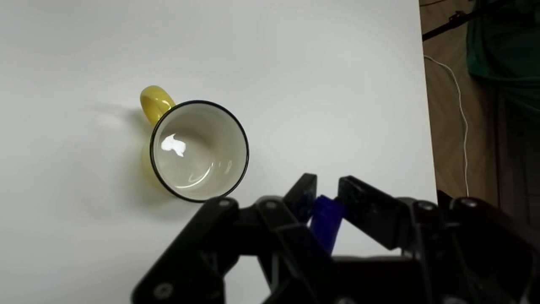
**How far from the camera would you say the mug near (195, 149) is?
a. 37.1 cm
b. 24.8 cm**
a

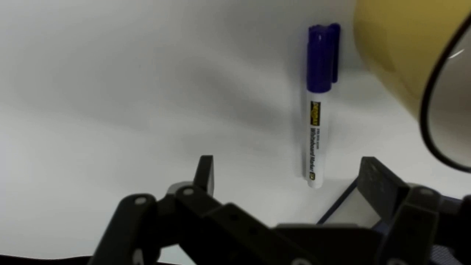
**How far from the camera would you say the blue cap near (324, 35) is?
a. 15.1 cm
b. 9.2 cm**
a

